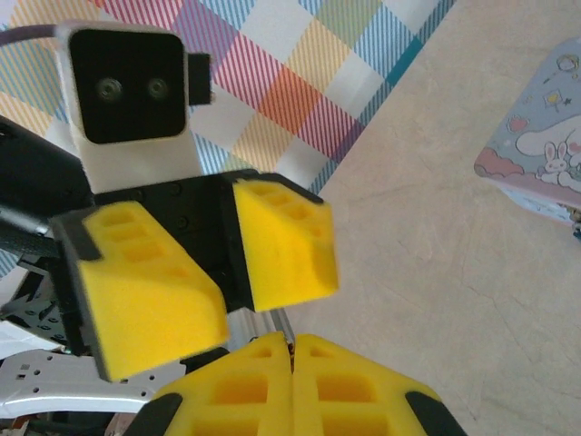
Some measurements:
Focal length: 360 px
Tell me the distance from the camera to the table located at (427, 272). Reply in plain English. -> Close to 39.2 cm.
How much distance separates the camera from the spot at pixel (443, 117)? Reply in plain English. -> About 47.1 cm.
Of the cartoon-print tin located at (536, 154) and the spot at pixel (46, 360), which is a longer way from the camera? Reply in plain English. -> I think the spot at pixel (46, 360).
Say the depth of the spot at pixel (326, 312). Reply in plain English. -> The camera is 50.1 cm from the spot at pixel (326, 312).
